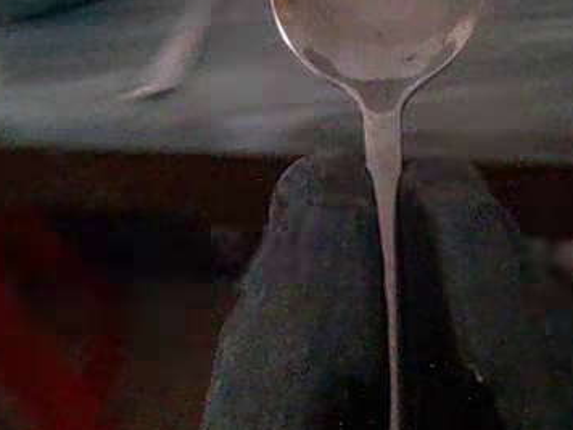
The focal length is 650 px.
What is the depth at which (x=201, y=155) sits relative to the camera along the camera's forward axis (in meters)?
0.253

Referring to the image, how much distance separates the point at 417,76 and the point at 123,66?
204 millimetres

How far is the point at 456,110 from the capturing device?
0.228 m

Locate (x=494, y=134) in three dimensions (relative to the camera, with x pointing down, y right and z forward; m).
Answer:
(-0.027, 0.071, 0.217)

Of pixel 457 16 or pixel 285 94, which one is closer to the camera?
pixel 457 16

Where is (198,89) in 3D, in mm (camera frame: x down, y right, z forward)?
(-52, -36, 265)

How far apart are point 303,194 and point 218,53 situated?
218 millimetres

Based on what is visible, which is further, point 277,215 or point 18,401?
point 18,401

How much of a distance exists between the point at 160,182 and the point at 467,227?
0.218 metres

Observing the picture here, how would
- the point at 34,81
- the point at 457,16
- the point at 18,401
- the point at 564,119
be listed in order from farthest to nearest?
the point at 18,401, the point at 34,81, the point at 564,119, the point at 457,16

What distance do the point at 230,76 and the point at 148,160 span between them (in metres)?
0.048

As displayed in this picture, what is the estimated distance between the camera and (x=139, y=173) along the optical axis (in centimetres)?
27.2

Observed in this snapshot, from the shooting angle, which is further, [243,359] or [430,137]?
[430,137]

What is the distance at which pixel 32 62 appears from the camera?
30.8 cm

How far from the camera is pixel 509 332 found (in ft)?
0.202

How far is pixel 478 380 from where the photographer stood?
0.194 feet

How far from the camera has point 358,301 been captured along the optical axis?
65 millimetres

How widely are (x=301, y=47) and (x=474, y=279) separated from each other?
0.217 feet

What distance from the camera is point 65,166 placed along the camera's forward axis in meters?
0.282

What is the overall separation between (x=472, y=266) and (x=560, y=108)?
17.6cm

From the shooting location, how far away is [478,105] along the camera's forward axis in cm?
22.7

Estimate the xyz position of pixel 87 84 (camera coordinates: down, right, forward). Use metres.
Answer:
(-0.058, -0.087, 0.285)

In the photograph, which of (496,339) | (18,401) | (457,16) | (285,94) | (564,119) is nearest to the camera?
(496,339)
